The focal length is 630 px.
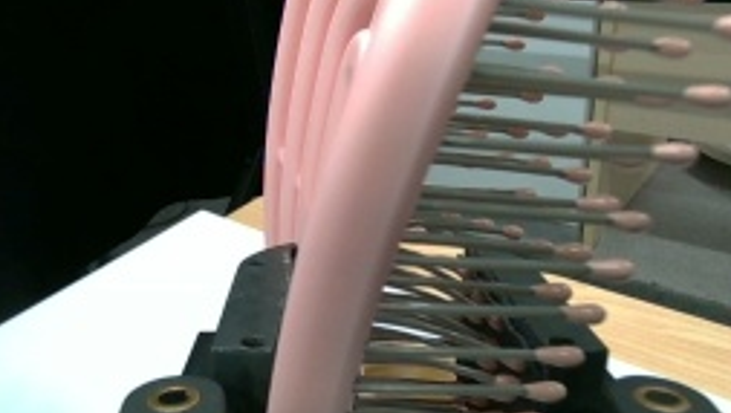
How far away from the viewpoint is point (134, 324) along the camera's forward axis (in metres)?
0.50

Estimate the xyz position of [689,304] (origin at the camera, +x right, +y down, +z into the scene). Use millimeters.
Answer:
(723, 222, 1432)

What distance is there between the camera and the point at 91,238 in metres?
1.56

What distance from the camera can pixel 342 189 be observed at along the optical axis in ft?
0.18

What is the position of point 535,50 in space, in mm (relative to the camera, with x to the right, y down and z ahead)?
(375, -342, 1448)

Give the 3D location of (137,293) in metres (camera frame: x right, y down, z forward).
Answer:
(-0.200, 0.076, 0.536)

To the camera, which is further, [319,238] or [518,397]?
[518,397]

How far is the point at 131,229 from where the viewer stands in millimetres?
1664

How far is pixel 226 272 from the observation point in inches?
21.65

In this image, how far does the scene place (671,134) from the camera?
1395 mm

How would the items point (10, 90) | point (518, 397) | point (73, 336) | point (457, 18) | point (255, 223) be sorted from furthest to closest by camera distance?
1. point (10, 90)
2. point (255, 223)
3. point (73, 336)
4. point (518, 397)
5. point (457, 18)

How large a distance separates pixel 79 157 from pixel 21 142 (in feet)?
0.50

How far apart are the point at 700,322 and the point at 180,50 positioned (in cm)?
140.3

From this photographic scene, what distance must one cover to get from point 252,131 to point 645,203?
43.96 inches

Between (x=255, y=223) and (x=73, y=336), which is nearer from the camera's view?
(x=73, y=336)

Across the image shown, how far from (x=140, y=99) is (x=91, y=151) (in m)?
0.18

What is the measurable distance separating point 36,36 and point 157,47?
1.007 ft

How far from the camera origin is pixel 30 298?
1481mm

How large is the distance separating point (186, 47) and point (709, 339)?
4.663 feet

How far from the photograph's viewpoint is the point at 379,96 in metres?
0.05

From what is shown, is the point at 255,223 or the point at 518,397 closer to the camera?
the point at 518,397

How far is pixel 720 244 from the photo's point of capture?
1616 mm

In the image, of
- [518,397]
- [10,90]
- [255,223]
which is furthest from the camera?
[10,90]
